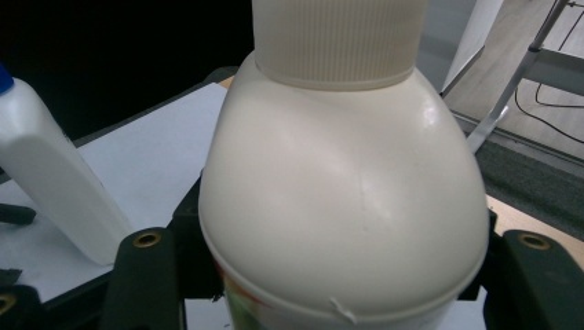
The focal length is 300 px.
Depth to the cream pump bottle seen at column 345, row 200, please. Looks like 6.0 centimeters.
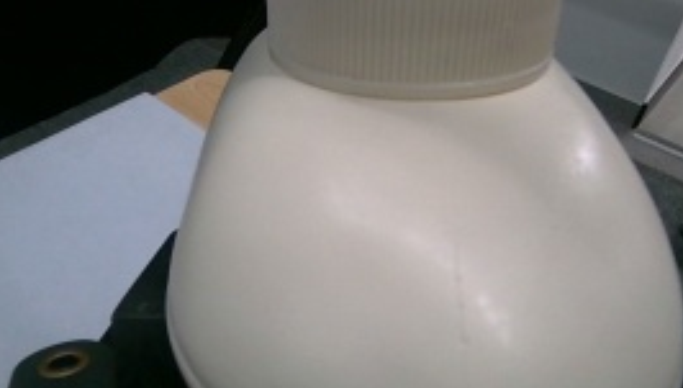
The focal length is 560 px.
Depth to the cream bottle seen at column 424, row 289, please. Looks like 5.9 centimeters.
